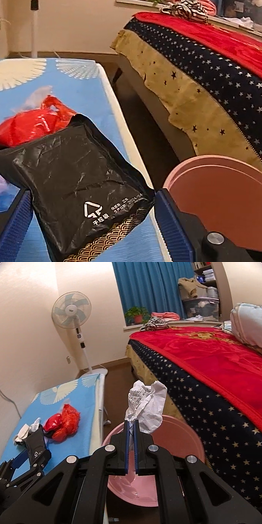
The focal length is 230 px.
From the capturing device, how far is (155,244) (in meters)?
0.191

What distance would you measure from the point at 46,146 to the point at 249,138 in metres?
0.393

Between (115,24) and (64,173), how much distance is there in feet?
5.401

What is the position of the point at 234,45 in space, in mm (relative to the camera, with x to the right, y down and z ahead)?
(297, -234, 576)

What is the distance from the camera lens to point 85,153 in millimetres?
133

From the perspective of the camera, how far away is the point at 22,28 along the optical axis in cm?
136.0

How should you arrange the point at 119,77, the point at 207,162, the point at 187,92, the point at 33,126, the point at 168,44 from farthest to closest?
the point at 119,77 → the point at 168,44 → the point at 187,92 → the point at 207,162 → the point at 33,126

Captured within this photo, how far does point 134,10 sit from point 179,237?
1.730 meters

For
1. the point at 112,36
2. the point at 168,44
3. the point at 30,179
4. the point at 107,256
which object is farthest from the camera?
the point at 112,36

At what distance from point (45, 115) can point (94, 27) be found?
4.803 feet

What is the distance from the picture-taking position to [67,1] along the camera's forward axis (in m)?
1.349

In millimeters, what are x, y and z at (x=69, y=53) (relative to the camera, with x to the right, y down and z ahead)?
(-428, -558, 1557)

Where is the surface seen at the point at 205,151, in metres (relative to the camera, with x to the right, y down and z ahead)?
(0.177, 0.047, 0.532)

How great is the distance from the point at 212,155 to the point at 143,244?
21.6 centimetres

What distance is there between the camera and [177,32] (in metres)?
0.697

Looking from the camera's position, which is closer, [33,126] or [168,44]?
[33,126]

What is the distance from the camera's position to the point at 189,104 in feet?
1.958

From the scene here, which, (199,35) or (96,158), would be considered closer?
(96,158)

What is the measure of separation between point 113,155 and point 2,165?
0.066 m

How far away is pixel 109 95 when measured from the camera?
17.35 inches

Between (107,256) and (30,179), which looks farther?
(107,256)

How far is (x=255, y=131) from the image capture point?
1.296 ft

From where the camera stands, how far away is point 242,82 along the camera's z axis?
43.1 centimetres
